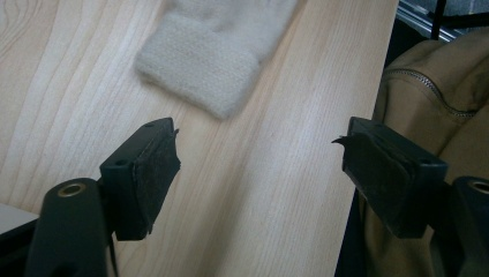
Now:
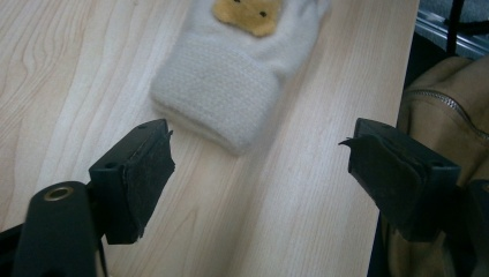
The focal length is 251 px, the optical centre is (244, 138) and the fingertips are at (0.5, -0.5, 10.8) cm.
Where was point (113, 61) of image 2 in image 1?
[93, 21]
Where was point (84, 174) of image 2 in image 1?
[62, 135]
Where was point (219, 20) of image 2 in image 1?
out of view
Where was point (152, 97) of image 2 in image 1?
[136, 67]
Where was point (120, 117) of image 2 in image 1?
[101, 78]
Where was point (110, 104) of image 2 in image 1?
[89, 65]
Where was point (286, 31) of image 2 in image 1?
out of view
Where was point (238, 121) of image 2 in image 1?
[223, 96]
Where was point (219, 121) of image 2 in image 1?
[205, 95]
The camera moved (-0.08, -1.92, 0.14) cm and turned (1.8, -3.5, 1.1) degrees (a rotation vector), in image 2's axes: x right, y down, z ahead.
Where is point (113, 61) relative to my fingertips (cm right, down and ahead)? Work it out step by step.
In image 1: (93, 21)
Lens distortion: small
With the camera's turn undone = (93, 21) rotated by (-1.8, 3.5, -1.1) degrees = (113, 37)
Shift in y = 37 - 61 = -24 px
Pixels from centre = 37 - 138 = -101 px
Depth = (focal length × move down - pixels from centre × move ahead) / shift = (251 × (-1.92) - (-101) × 0.14) / (-24) = (-481.92 - (-14.14)) / (-24) = -467.78 / (-24) = 19.5 cm
Right of the camera = (x - centre x) × depth / focal length = (113 - 244) × 19.5 / 251 = -10.2 cm
Down from the camera = (y - centre y) × depth / focal length = (61 - 138) × 19.5 / 251 = -6.0 cm
Offset = (right, down, depth) - fingertips = (-10.2, -6.0, 19.5) - (0.5, -0.5, 10.8) = (-10.7, -5.5, 8.7) cm
Between the fingers? no
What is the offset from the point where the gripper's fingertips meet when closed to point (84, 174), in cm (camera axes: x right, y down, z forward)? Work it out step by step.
In image 1: (62, 135)
Lens distortion: small
With the camera's turn undone = (62, 135) rotated by (-1.8, 3.5, -1.1) degrees = (84, 146)
Shift in y = 146 - 174 = -28 px
Pixels from centre = 146 - 138 = 8 px
Depth = (focal length × move down - pixels from centre × move ahead) / shift = (251 × (-1.92) - 8 × 0.14) / (-28) = (-481.92 - 1.12) / (-28) = -483.04 / (-28) = 17.3 cm
Right of the camera = (x - centre x) × depth / focal length = (84 - 244) × 17.3 / 251 = -11.0 cm
Down from the camera = (y - centre y) × depth / focal length = (174 - 138) × 17.3 / 251 = 2.5 cm
Offset = (right, down, depth) - fingertips = (-11.0, 2.5, 17.3) - (0.5, -0.5, 10.8) = (-11.5, 3.0, 6.5) cm
Between the fingers? no
